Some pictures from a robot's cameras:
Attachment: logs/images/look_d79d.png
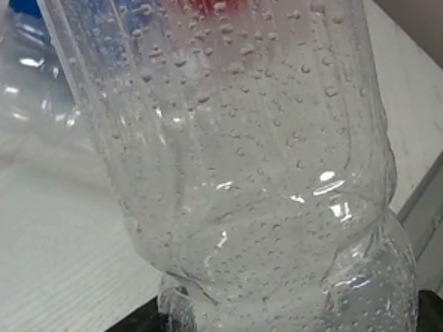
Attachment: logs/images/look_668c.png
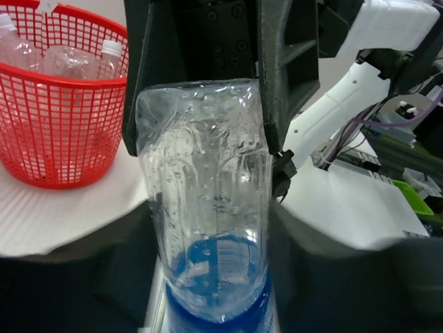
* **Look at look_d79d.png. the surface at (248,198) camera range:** 4 inches
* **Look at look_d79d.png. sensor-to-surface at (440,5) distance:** 27 inches
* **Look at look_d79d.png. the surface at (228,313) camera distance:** 4 inches
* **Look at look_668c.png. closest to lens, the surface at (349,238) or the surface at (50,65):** the surface at (50,65)
